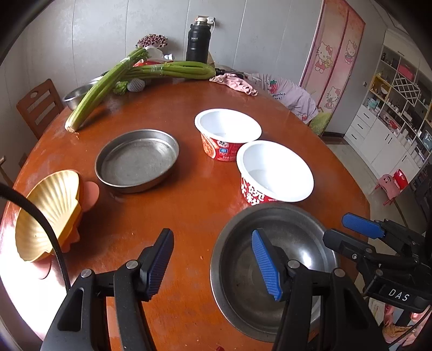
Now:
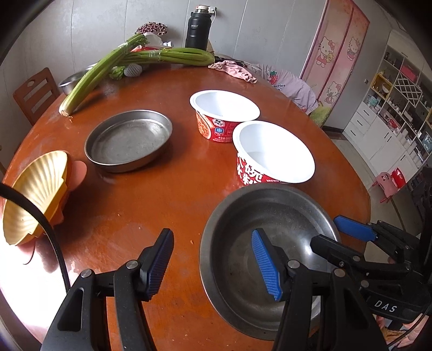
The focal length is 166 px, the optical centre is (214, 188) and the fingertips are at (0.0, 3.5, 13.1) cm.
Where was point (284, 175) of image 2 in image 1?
[284, 194]
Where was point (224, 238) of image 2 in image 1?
[231, 254]
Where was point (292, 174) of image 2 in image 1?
[291, 192]
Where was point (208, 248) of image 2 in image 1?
[217, 262]
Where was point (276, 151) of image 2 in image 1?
[277, 168]
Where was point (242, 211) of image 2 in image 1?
[247, 228]
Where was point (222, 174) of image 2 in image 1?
[227, 193]
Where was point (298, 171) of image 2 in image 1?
[297, 188]
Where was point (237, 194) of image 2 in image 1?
[242, 215]
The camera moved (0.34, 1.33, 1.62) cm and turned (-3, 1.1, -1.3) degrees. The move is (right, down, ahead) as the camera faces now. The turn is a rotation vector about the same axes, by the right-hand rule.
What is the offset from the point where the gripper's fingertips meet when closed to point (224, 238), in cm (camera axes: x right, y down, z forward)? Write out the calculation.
In image 1: (231, 254)
Lens distortion: small
Without the rotation = (231, 254) rotated by (3, -1.1, 1.3) degrees = (226, 244)
Shift in y = 244 - 238 = 6 px, too small to triangulate
Estimated depth ≈ 14.6 cm
Right of the camera ≈ 1.0 cm
Down from the camera ≈ 4.5 cm
From the fingertips = (right, down, depth) - fingertips = (1.0, 4.5, 14.6) - (0.0, 3.5, 13.1) = (1.0, 1.0, 1.5) cm
Between the fingers? maybe
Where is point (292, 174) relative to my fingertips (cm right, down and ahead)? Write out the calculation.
In image 1: (291, 192)
Lens distortion: too large to triangulate
Estimated depth ≈ 20.6 cm
Right of the camera ≈ 10.5 cm
Down from the camera ≈ -1.9 cm
From the fingertips = (right, down, depth) - fingertips = (10.5, -1.9, 20.6) - (0.0, 3.5, 13.1) = (10.5, -5.4, 7.5) cm
Between the fingers? no
